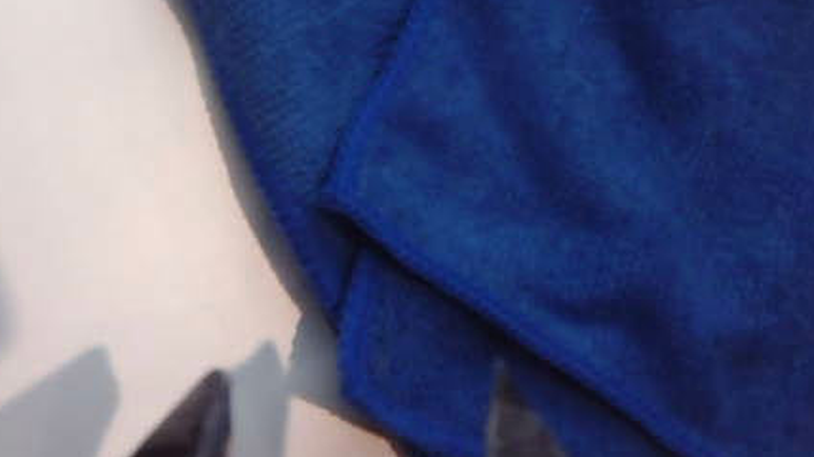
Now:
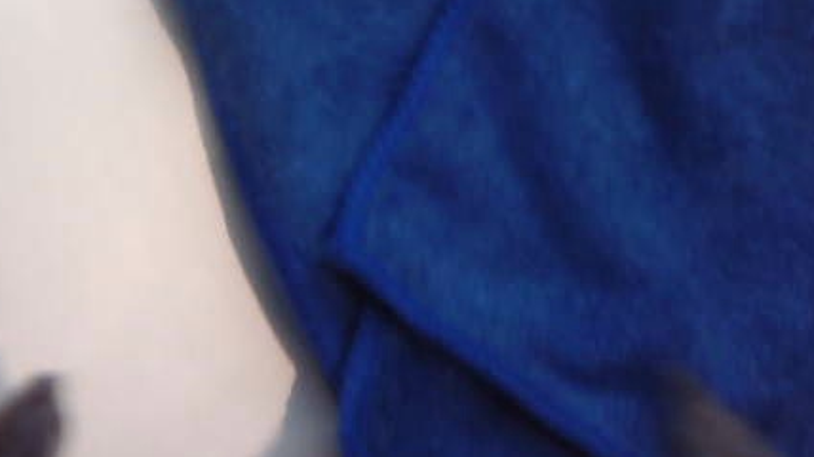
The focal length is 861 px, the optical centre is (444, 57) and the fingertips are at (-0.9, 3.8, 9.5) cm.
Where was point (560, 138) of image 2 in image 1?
[543, 91]
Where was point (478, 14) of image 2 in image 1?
out of view
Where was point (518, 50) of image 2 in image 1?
[500, 11]
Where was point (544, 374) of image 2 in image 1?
[533, 308]
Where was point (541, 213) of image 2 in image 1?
[527, 161]
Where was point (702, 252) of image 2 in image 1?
[685, 195]
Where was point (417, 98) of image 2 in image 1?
[405, 57]
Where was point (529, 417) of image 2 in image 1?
[519, 347]
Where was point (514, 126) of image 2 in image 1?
[499, 81]
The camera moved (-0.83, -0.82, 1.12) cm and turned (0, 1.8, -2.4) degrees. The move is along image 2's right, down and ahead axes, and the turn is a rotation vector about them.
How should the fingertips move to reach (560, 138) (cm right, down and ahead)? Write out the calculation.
Same point in image 1: (543, 91)
Lens distortion: small
Corrected for the turn = (543, 91) rotated by (0, -1.8, 2.4) degrees = (514, 94)
Disparity in x = 514 − 560 = -46 px
Pixels from centre = 514 − 444 = 70 px
Depth = (focal length × move right − pixels from centre × move ahead) ÷ disparity = (861 × (-0.83) − 70 × 1.12) ÷ (-46) = (-714.63 − 78.4) ÷ (-46) = -793.03 ÷ (-46) = 17.2 cm
Right of the camera = (x − centre x) × depth ÷ focal length = (560 − 444) × 17.2 ÷ 861 = 2.3 cm
Down from the camera = (y − centre y) × depth ÷ focal length = (138 − 57) × 17.2 ÷ 861 = 1.6 cm
From the fingertips = (right, down, depth) − fingertips = (2.3, 1.6, 17.2) − (-0.9, 3.8, 9.5) = (3.2, -2.2, 7.7) cm
Between the fingers? no
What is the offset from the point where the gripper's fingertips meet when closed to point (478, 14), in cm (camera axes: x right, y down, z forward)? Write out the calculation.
Same point in image 1: out of view, so can't triangulate
Depth by eye ≈ 17.0 cm
Right of the camera = (x − centre x) × depth ÷ focal length = (478 − 444) × 17.0 ÷ 861 = 0.7 cm
Down from the camera = (y − centre y) × depth ÷ focal length = (14 − 57) × 17.0 ÷ 861 = -0.8 cm
From the fingertips = (right, down, depth) − fingertips = (0.7, -0.8, 17.0) − (-0.9, 3.8, 9.5) = (1.6, -4.6, 7.5) cm
Between the fingers? no
